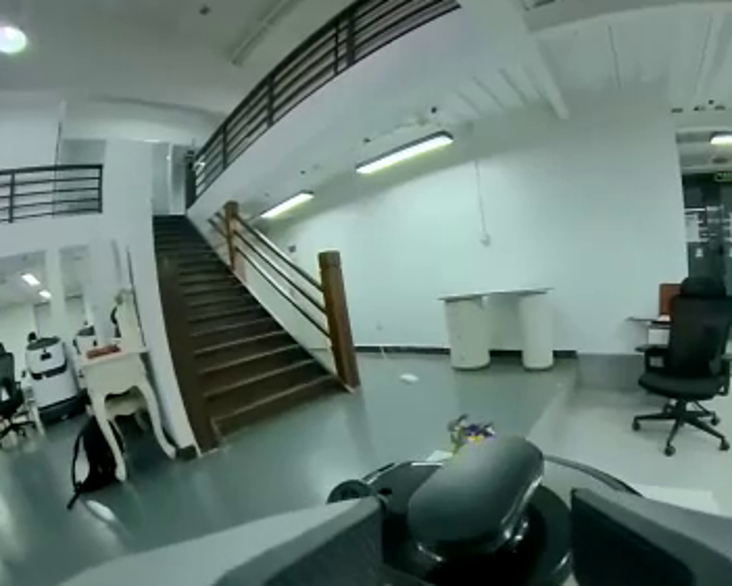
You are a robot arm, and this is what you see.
Which of pixel (182, 351) and pixel (336, 82) is at the front, depth-wise? Answer in JSON. -> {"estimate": "pixel (182, 351)"}
Depth estimate for pixel (511, 80), please. Report lengths in m. Round it. Answer in JSON. -> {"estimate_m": 2.4}
What depth does the camera see pixel (382, 334) at? Report lengths in m. Round it. Answer in JSON. -> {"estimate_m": 4.4}
Depth order question: does pixel (455, 159) come after pixel (509, 368) going away from the camera? Answer in JSON. -> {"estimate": true}
